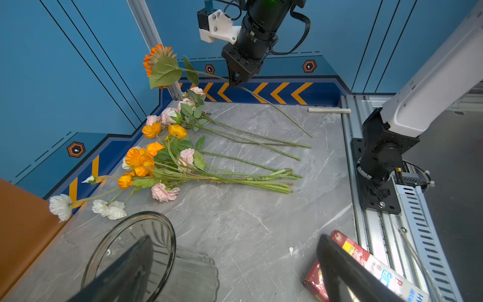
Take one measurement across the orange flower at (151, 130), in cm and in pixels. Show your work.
True size: about 6.2 cm
Endpoints: (143, 133), (161, 128)
Size in pixels = sqrt((161 - 143)^2 + (133 - 128)^2) = 19 px
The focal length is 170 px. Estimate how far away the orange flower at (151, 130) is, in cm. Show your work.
Depth = focal length * true size / size in pixels = 170 * 6.2 / 19 = 55.5 cm
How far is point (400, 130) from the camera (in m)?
0.30
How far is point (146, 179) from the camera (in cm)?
43.9
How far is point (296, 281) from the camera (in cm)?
31.1
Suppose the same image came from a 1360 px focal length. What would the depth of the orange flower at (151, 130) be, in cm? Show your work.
Depth = focal length * true size / size in pixels = 1360 * 6.2 / 19 = 443.8 cm
